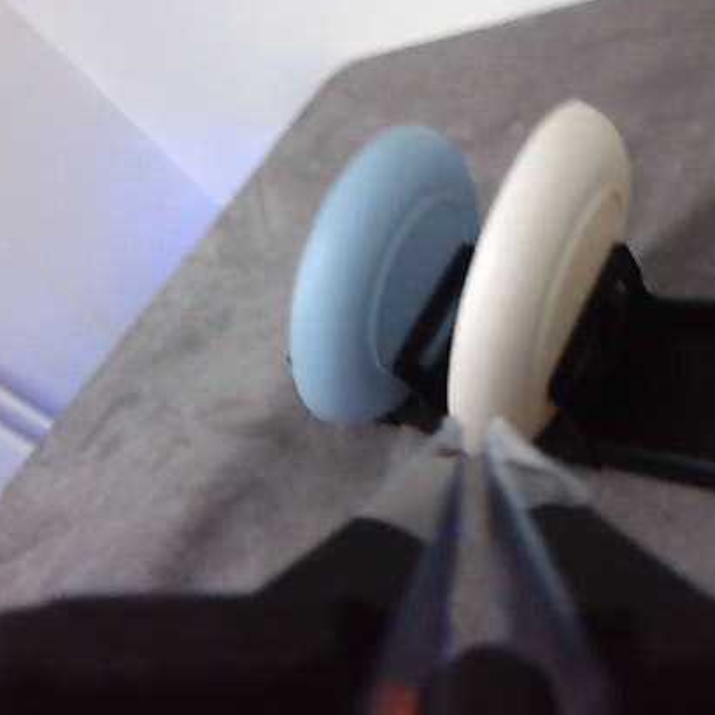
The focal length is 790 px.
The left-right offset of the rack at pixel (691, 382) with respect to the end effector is 126 millimeters to the right.
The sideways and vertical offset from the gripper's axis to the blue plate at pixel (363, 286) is 62 millimeters to the left and 86 millimeters down.
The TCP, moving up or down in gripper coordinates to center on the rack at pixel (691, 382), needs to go 143 millimeters down.
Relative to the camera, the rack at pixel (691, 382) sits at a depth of 459 millimeters.
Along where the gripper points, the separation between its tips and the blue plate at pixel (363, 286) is 303 millimeters.
